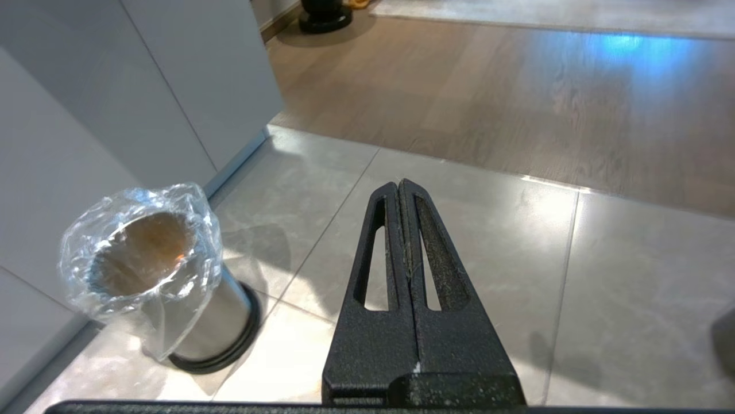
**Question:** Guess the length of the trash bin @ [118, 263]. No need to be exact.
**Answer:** 39 cm

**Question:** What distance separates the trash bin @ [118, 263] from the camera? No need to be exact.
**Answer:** 68 cm

